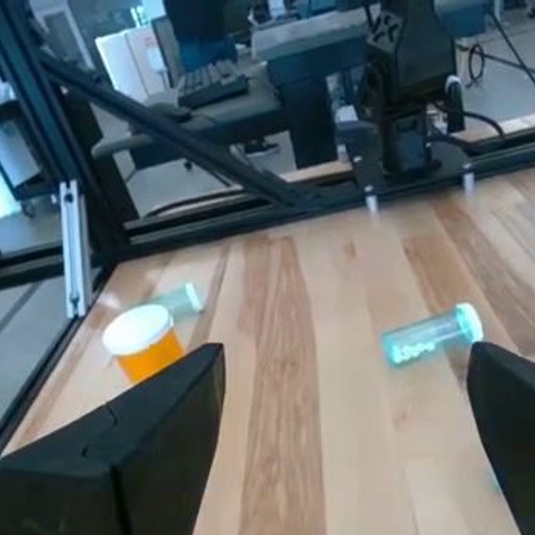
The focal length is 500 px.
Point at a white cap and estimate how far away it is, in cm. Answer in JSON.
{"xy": [137, 329], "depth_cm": 32.4}
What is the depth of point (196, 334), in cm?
42.6
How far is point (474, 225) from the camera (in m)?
0.468
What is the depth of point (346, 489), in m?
0.262
